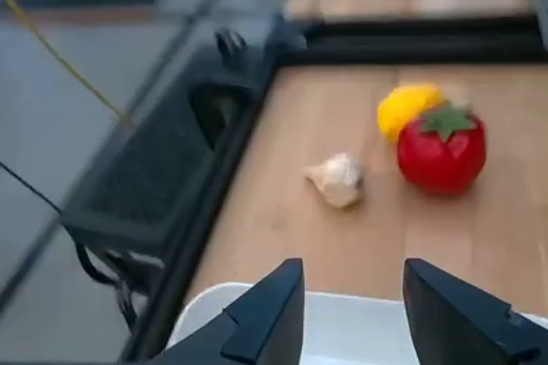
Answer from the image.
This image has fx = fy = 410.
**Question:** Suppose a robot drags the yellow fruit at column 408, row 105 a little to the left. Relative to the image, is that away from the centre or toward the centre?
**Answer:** Toward the centre.

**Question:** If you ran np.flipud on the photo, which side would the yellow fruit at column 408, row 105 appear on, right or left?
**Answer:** Right.

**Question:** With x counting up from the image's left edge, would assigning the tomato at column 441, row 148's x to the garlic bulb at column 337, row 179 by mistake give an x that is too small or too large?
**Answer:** Too large.

